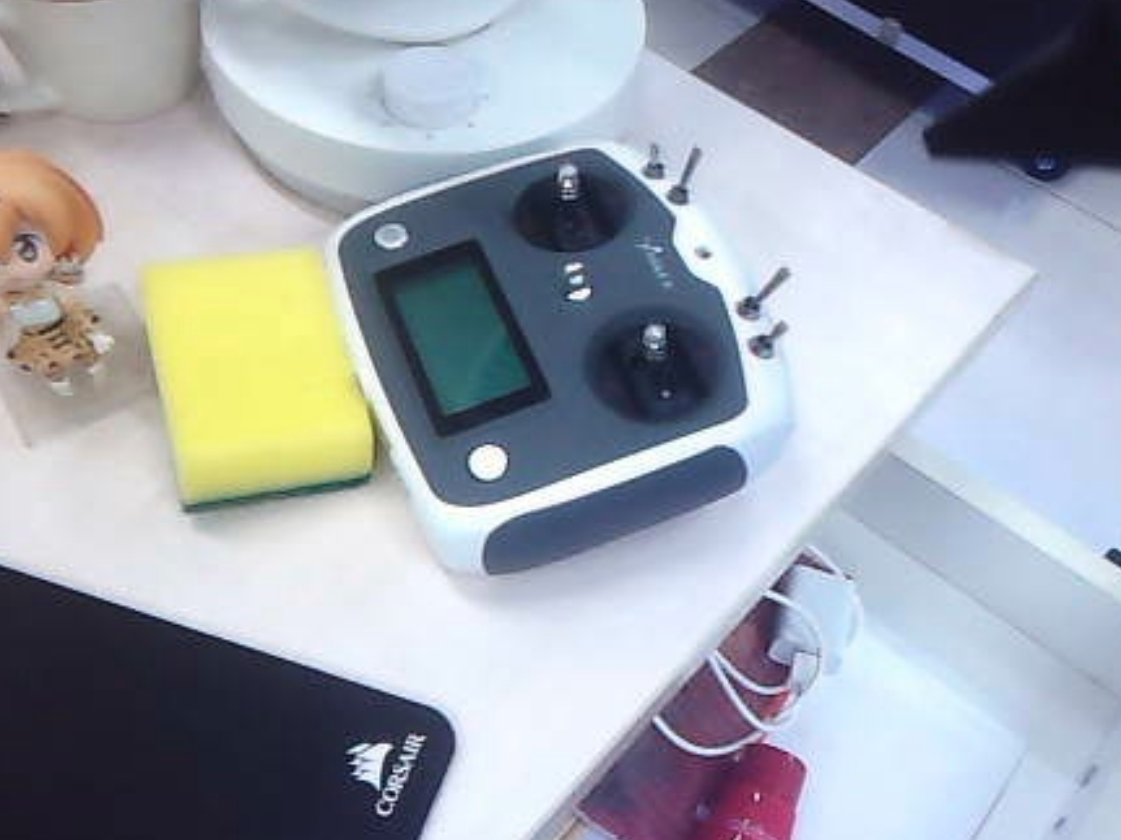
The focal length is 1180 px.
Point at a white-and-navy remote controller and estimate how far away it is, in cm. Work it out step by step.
Position in the image: (568, 354)
Edge pixels: (373, 417), (737, 284)
Span in the image = sqrt((737 - 373)^2 + (417 - 284)^2) = 388 px
Actual span ≈ 14.7 cm
Depth = focal length * actual span / span in the image = 1180 * 14.7 / 388 = 44.7 cm
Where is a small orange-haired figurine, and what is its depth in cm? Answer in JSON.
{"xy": [22, 276], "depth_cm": 41.5}
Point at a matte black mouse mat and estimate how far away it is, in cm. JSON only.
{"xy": [29, 823], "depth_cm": 37.2}
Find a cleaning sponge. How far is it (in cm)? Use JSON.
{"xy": [256, 367], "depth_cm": 44.3}
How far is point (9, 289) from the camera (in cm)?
42.1
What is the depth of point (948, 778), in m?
0.581
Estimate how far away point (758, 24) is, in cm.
196.1
